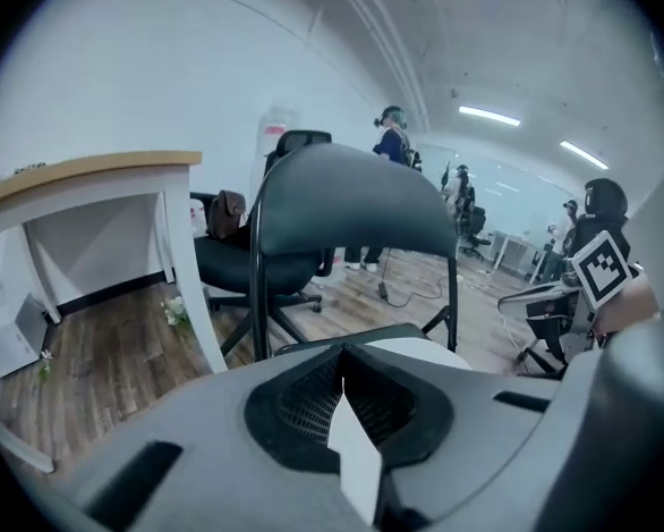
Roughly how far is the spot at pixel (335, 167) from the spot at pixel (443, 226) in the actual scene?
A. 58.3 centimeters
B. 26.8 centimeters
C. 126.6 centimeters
B. 26.8 centimeters

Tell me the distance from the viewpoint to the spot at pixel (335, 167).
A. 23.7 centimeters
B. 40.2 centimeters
A. 23.7 centimeters

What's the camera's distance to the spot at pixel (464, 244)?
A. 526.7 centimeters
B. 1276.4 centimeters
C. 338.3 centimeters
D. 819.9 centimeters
C. 338.3 centimeters

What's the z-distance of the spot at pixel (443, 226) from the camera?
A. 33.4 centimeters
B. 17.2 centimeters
A. 33.4 centimeters

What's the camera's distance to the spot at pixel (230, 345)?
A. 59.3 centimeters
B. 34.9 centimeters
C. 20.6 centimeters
A. 59.3 centimeters

